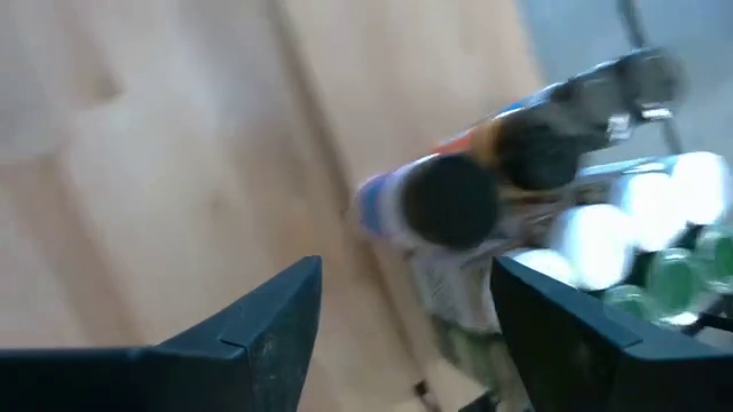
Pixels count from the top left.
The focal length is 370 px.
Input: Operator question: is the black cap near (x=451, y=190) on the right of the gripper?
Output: yes
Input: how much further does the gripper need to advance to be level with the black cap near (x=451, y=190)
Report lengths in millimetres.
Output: 58 millimeters
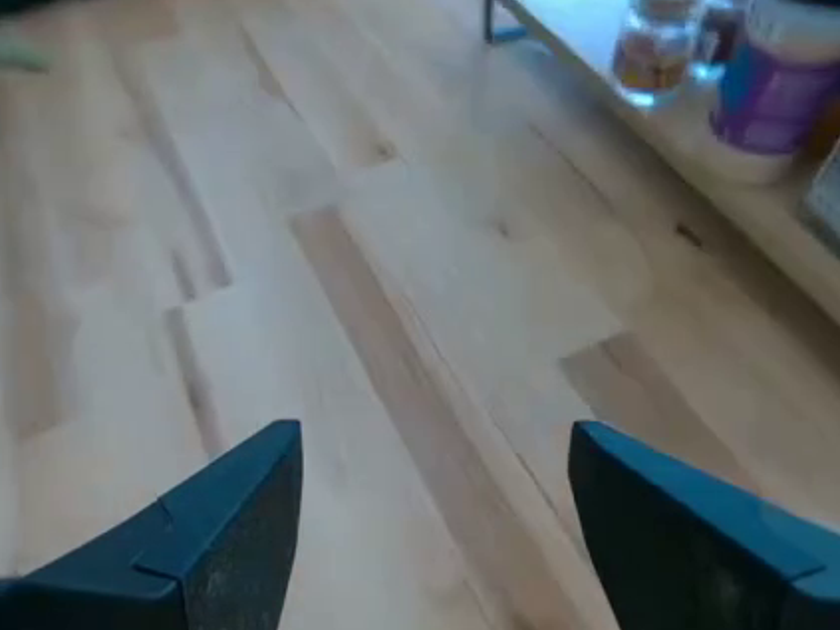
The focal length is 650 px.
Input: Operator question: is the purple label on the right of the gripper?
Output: yes
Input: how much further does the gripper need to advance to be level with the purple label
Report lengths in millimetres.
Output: 206 millimeters
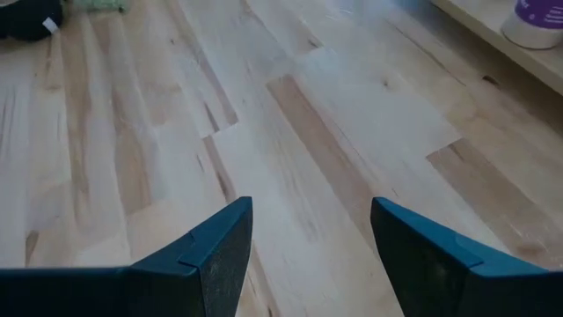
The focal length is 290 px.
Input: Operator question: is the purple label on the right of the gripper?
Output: yes
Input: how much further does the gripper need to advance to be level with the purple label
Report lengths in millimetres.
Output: 156 millimeters
